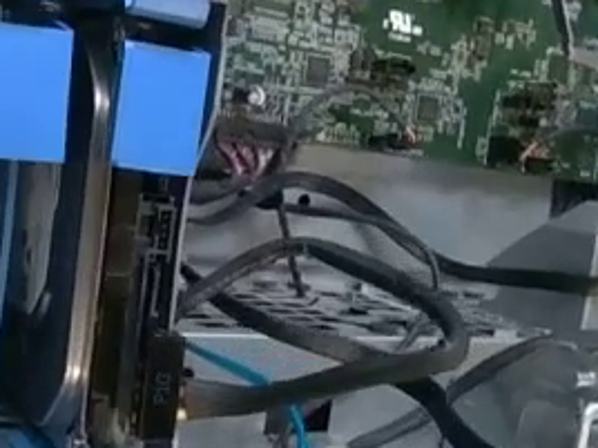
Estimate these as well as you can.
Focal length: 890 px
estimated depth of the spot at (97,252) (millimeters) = 186
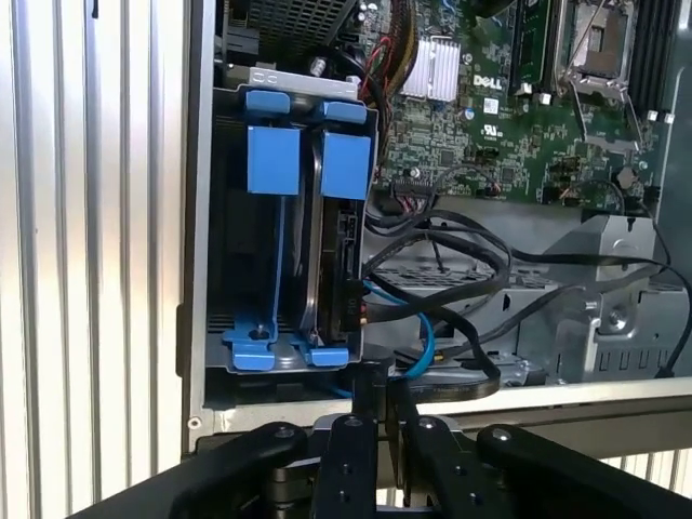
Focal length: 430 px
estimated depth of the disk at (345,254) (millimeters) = 188
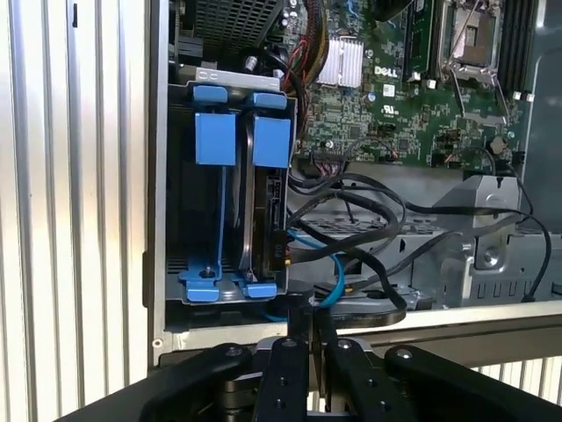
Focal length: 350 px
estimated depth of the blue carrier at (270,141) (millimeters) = 187
